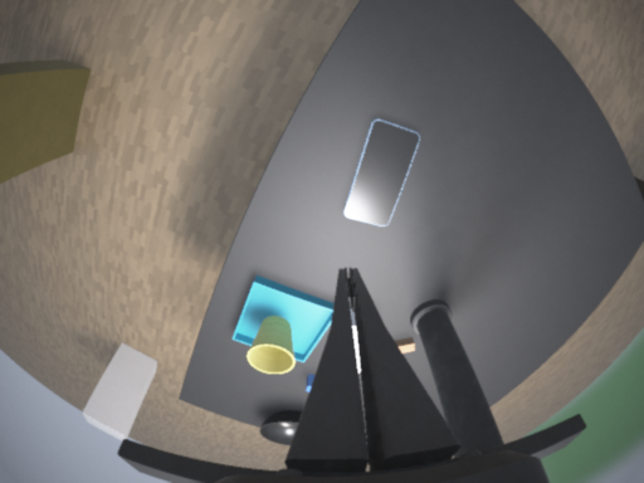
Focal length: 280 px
* **farther one between the tray at x=287, y=308 and the bowl at x=281, y=429:** The bowl
* **the cup at x=271, y=356 range from camera:** 53cm
* **farther from camera (the phone at x=381, y=172 vs the block at x=405, y=345):** The block
